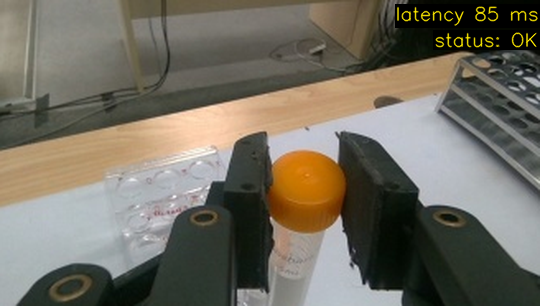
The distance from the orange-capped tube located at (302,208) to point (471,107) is 39.0 centimetres.
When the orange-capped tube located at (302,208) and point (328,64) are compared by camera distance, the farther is point (328,64).
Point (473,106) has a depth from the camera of 40.5 centimetres.
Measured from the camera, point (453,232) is 6.6 centimetres away.
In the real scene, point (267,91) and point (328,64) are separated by 43.1 centimetres, point to point.
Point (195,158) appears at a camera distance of 25.3 centimetres.
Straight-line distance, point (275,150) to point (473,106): 23.2 centimetres.
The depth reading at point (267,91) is 164.8 centimetres.
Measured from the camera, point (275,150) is 36.9 centimetres away.
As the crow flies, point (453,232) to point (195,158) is 20.7 centimetres.
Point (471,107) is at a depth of 40.8 centimetres.
